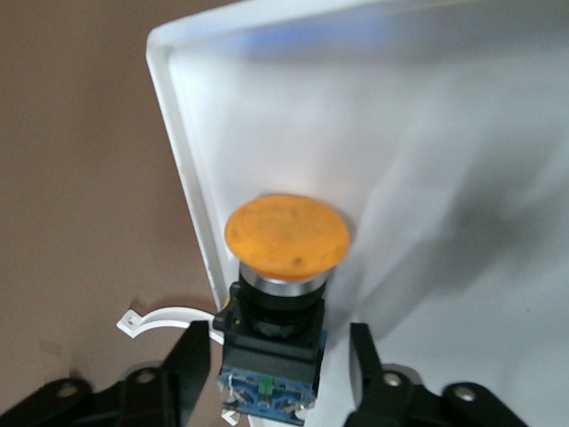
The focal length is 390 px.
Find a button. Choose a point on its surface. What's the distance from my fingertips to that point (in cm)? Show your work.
Where the fingertips would meet: at (281, 343), depth ≈ 16.4 cm
Button: at (283, 233), depth ≈ 12.9 cm
Ahead = object depth - fingertip depth = 12.9 - 16.4 = -3.5 cm
Right of the fingertips ≈ 0.3 cm
Down from the fingertips ≈ -4.9 cm
Total distance = sqrt(ahead^2 + right^2 + down^2) = sqrt((-3.5)^2 + 0.3^2 + (-4.9)^2) = 6.0 cm
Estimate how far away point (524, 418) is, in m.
0.16
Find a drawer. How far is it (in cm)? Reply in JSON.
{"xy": [437, 158], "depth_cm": 12.3}
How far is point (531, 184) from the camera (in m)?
0.12
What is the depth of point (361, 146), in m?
0.13
